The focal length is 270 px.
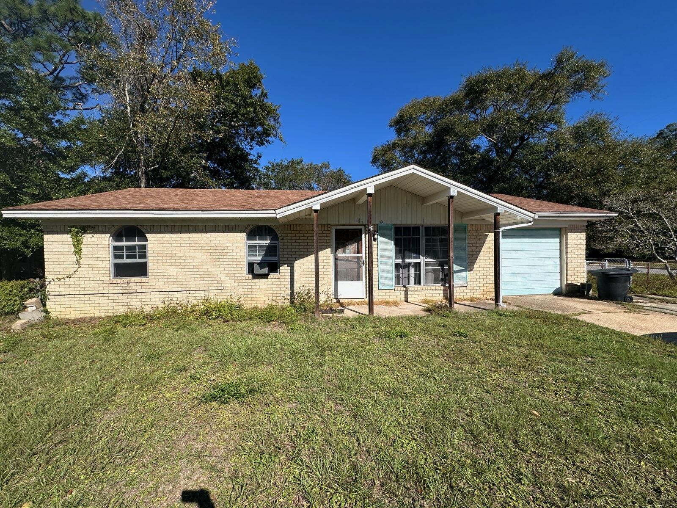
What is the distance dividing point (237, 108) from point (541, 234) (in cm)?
1728

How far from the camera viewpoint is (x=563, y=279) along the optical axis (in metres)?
9.16

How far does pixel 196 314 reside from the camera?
656cm

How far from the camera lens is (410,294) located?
8336 mm

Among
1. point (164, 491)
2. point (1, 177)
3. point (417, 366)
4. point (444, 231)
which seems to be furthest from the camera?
point (1, 177)

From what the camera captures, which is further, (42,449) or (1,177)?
(1,177)

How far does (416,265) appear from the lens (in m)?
8.44

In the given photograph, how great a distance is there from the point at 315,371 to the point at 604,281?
31.3 feet

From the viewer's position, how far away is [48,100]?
12977 mm

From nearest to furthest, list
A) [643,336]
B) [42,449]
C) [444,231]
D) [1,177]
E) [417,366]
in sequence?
[42,449] < [417,366] < [643,336] < [444,231] < [1,177]

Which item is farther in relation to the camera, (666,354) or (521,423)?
(666,354)

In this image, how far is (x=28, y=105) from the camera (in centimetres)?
1218

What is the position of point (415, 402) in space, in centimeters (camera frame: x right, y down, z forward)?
(85, 164, 294)

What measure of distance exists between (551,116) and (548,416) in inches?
888

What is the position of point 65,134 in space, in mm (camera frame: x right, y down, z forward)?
(-13161, -5769, 12852)

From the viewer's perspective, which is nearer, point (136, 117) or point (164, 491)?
point (164, 491)

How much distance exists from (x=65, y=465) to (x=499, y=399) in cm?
411

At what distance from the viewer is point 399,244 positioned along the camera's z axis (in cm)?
834

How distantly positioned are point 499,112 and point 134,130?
864 inches

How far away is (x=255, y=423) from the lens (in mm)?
2650

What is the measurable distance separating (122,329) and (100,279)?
199 cm

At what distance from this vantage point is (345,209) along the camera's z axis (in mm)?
7918

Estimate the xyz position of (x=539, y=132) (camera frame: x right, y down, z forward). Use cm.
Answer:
(1402, -849, 1859)
